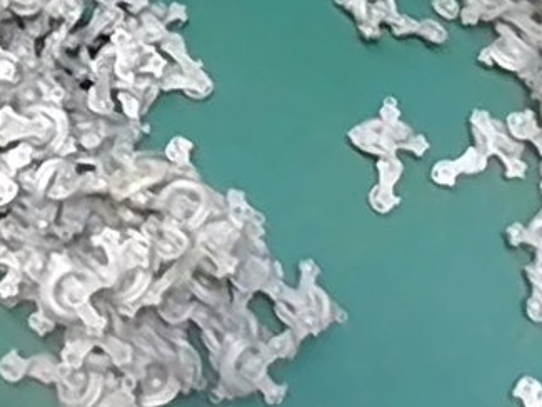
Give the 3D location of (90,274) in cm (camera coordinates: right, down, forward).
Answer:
(-6.7, 2.6, 38.6)

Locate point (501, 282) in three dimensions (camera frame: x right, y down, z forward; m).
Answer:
(0.094, 0.032, 0.436)

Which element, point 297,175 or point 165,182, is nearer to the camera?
point 165,182

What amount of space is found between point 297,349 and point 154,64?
5.48 inches

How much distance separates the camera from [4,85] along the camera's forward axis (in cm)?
42.1

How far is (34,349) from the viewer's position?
411 millimetres

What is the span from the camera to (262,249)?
43.0 centimetres

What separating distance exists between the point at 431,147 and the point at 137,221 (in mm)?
142

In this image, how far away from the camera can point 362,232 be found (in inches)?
17.45

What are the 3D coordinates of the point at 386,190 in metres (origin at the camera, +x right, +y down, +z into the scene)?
(0.049, -0.006, 0.450)

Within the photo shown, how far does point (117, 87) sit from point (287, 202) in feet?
0.290

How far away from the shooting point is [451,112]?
46.9 centimetres

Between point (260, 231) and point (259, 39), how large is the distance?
3.87 inches

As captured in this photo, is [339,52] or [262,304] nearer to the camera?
[262,304]

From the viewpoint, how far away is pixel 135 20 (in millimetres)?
472

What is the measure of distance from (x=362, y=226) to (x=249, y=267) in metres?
0.058

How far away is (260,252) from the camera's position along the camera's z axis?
1.401 ft

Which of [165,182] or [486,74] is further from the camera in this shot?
[486,74]

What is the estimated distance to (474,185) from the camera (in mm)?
455

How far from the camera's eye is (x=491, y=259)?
0.439 metres

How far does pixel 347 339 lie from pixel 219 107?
0.390 ft
